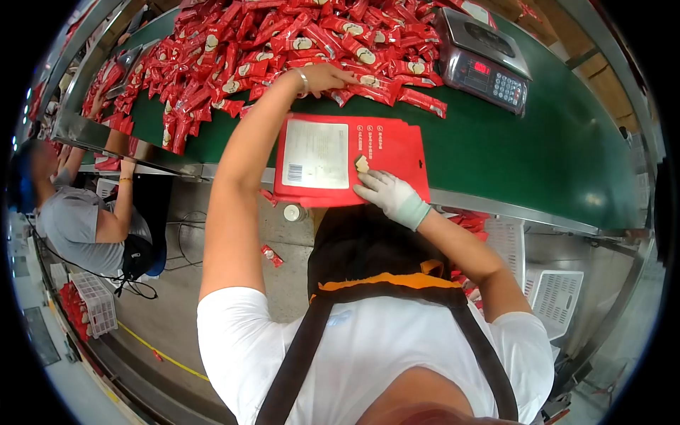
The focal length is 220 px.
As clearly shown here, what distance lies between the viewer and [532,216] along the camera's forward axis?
49.5 centimetres

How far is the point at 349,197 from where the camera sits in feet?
1.555

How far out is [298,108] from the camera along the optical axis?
51.0cm

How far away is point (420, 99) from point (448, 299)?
18.87 inches

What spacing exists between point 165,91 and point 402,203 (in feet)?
2.806

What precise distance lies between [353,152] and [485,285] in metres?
0.409

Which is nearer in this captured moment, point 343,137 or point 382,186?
point 382,186

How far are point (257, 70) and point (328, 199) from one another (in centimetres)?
38.0

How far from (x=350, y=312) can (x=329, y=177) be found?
0.997 feet

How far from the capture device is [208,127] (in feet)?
1.667

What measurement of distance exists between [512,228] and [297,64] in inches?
42.35

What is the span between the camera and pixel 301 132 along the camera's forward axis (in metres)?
0.470

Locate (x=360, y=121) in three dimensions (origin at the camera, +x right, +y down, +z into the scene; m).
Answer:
(0.052, -0.221, 0.494)

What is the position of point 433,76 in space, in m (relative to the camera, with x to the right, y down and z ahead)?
(0.270, -0.389, 0.488)

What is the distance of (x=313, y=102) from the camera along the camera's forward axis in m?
0.506

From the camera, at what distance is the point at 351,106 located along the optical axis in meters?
0.495

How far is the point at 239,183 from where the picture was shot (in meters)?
0.284

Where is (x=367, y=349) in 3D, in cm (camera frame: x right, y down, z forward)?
(2.9, 13.9, 18.9)

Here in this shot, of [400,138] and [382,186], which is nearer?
[382,186]

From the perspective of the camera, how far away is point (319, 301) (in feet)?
0.868
